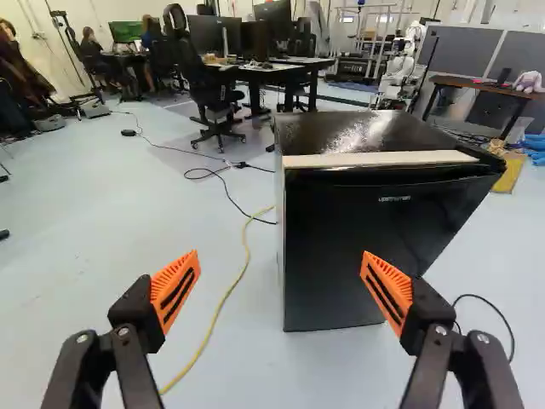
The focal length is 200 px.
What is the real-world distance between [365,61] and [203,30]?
4701 millimetres

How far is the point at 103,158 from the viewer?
7.238 feet

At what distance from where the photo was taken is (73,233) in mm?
1345

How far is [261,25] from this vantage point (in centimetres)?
169.3

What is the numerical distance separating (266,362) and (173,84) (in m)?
5.59

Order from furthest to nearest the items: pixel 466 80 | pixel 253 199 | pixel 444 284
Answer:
pixel 466 80 > pixel 253 199 > pixel 444 284

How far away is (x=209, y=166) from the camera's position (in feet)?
6.63

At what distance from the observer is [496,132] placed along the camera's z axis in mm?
2454

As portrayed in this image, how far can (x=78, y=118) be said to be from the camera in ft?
11.24

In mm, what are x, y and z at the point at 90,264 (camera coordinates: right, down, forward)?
(-1096, 298, 1146)

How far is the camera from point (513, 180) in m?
1.64

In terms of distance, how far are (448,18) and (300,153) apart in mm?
7620

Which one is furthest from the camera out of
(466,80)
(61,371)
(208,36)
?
(466,80)

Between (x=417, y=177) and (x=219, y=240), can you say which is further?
(x=219, y=240)

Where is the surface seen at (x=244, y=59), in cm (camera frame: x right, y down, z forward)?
(-35.4, -148.1, 194.7)

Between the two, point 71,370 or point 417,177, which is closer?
point 71,370

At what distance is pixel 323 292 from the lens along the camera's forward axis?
67.2 centimetres

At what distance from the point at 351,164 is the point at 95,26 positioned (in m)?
6.32

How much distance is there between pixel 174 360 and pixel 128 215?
3.716ft

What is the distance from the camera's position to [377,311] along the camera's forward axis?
2.634 feet

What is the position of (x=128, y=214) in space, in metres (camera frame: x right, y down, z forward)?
(-1.126, 0.012, 1.482)

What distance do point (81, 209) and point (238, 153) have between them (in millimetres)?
1432

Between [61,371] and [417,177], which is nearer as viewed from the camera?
[61,371]
